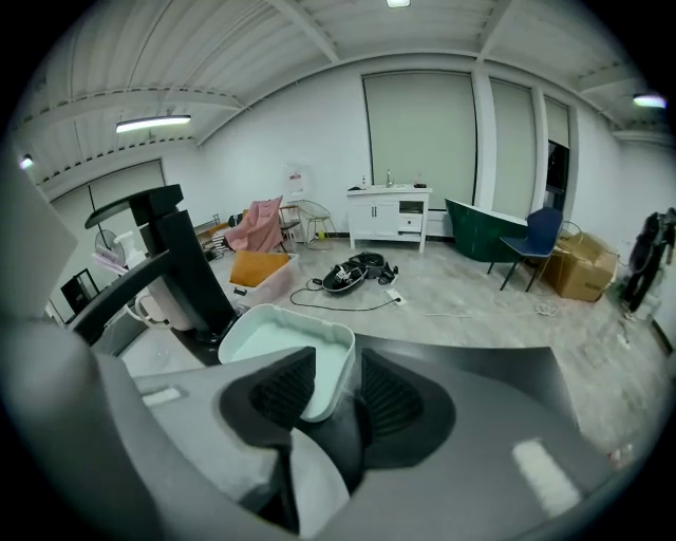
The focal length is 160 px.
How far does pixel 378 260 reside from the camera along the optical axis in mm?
1797

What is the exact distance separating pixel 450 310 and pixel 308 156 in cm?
278.7

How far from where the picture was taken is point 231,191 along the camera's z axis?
3.007 metres

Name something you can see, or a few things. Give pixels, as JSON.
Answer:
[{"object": "shallow mint-green soap tray", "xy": [284, 343]}]

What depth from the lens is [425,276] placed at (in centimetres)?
150.3

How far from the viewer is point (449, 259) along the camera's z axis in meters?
1.728

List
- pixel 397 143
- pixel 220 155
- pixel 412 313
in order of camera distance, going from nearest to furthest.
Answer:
pixel 412 313 → pixel 397 143 → pixel 220 155

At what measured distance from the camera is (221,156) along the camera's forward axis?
2.654 meters

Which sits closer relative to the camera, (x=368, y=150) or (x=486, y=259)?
(x=486, y=259)

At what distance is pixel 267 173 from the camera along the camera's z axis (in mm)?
2573

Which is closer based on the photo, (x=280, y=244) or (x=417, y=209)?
(x=417, y=209)

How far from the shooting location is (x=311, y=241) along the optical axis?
2746 mm

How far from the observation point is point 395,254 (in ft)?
6.559

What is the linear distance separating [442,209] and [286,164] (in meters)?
2.639

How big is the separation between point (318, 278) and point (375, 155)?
1991mm

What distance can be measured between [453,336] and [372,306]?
0.630 m

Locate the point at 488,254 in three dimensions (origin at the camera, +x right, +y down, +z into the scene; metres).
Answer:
(1.776, -0.189, 1.494)

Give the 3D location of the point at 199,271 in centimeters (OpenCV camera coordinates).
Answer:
(-15.3, 0.1, 14.0)
